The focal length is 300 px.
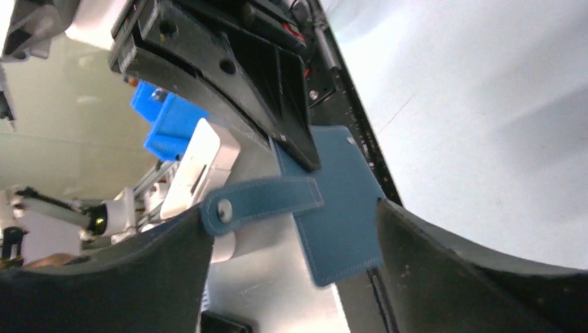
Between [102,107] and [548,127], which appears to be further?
[102,107]

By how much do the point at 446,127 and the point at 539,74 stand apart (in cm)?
10.0

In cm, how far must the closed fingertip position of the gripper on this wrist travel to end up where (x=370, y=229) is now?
6.2

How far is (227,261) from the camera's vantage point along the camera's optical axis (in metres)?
0.621

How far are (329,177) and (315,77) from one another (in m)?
0.342

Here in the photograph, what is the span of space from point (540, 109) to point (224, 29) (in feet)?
1.055

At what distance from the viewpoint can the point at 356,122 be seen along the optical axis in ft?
1.459

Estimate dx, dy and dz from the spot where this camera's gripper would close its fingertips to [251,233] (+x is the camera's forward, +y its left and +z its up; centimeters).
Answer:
(43.0, 8.7, -11.0)

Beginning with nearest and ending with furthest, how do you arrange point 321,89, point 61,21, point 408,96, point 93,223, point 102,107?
1. point 61,21
2. point 408,96
3. point 321,89
4. point 93,223
5. point 102,107

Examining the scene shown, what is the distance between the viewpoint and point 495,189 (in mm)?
321

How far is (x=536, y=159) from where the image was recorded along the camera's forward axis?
300 mm

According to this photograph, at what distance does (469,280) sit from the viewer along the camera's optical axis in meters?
0.069

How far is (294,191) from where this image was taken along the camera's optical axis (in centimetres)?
16.5

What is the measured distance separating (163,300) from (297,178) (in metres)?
0.096

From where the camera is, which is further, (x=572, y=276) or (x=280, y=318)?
(x=280, y=318)

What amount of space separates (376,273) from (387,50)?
1.017ft

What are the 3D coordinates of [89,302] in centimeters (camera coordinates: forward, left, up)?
(5.9, 4.1, -2.7)

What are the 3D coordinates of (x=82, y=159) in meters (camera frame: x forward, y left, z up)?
(1.591, 1.150, 0.046)

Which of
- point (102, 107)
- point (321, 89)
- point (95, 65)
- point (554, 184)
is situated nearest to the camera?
point (554, 184)

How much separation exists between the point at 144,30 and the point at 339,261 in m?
0.152

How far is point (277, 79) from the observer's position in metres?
0.185

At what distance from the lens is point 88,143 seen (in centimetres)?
152.9

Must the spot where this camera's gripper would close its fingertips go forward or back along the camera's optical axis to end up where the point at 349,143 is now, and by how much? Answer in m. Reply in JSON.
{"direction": "forward", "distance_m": 0.072}

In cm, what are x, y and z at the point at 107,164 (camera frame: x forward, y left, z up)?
(170.3, 108.5, 2.2)

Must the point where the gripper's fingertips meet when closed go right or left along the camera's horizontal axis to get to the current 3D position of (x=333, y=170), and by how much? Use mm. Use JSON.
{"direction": "right", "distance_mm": 25}

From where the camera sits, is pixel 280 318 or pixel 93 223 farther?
pixel 93 223

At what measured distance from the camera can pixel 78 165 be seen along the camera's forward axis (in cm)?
161.6
